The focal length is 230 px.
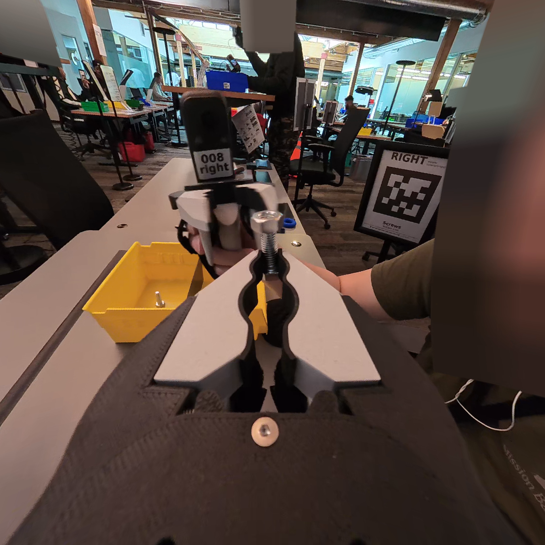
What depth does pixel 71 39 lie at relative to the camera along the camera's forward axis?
4305 mm

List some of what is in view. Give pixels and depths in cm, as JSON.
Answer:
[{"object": "worktop", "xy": [44, 310], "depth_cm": 47.4}, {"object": "bolt", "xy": [268, 250], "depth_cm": 13.1}, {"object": "nut", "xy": [266, 219], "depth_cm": 12.4}, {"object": "yellow bin", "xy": [118, 321], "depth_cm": 37.7}]

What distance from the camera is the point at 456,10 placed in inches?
172.03

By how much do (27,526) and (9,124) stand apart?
116.9cm

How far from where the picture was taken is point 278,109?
185.5cm

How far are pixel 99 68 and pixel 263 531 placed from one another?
153.61 inches

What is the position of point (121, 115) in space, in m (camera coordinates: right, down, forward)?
(-2.136, -2.221, 3.238)

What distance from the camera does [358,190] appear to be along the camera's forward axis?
3683mm

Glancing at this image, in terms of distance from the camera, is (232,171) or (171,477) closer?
(171,477)

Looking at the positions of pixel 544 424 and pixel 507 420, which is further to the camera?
pixel 507 420

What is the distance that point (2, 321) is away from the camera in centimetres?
44.3

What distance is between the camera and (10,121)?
0.735m

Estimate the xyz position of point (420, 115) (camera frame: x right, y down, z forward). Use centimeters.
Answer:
(308.5, -326.9, 476.6)

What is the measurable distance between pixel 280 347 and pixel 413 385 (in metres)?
0.402

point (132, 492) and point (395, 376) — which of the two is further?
point (395, 376)

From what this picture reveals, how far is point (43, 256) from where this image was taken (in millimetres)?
1643

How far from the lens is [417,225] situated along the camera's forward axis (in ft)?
2.451

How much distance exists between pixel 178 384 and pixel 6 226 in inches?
113.30
